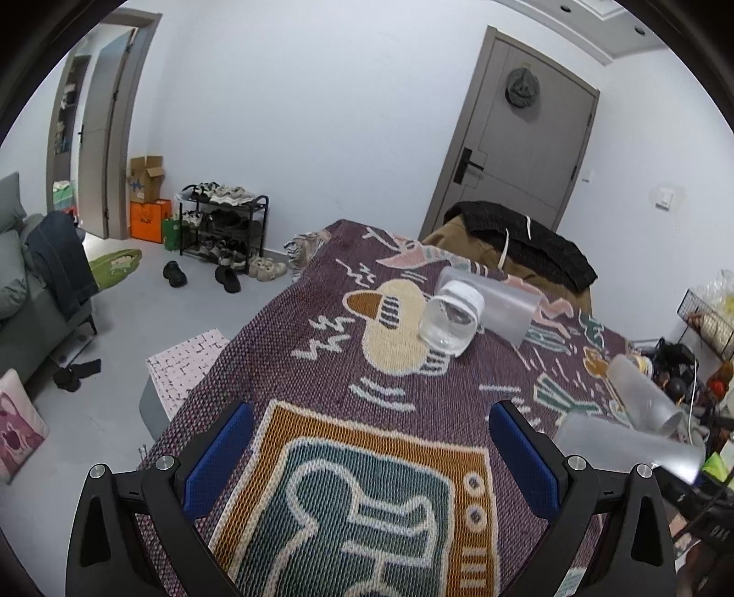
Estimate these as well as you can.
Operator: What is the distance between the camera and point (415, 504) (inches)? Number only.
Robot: 6.4
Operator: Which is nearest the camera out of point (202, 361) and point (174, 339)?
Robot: point (202, 361)
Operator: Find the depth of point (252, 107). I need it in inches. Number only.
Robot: 53.7
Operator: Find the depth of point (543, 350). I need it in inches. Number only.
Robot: 15.6
